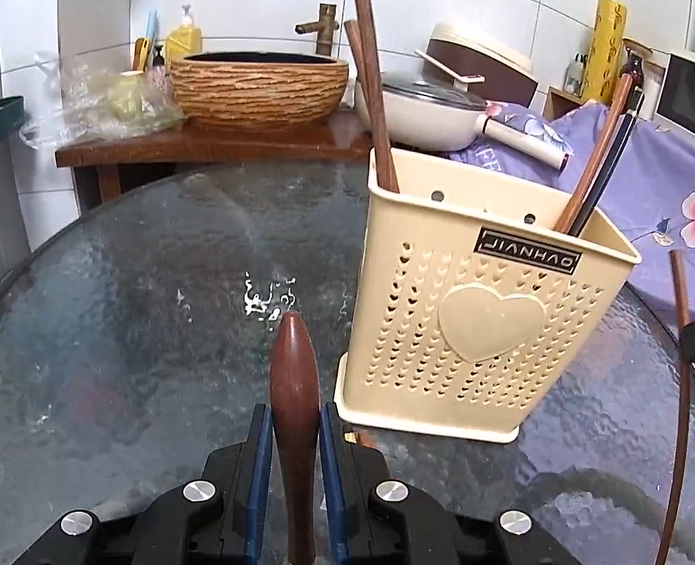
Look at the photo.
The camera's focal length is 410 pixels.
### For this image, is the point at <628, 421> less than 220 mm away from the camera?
Nope.

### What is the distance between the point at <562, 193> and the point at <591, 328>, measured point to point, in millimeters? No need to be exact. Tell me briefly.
~82 mm

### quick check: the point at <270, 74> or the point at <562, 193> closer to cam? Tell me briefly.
The point at <562, 193> is the nearer one.

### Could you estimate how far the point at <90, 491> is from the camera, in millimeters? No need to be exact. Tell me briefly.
Roughly 175 mm.

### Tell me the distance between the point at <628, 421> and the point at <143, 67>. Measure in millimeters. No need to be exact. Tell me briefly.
My estimate is 1191 mm.

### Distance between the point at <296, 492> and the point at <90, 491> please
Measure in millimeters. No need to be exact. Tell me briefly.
Just about 152 mm.

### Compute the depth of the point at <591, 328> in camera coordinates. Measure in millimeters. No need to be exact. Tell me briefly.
Looks like 191 mm.

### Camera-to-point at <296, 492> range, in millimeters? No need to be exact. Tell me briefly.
The camera is 117 mm from the point at <296, 492>.

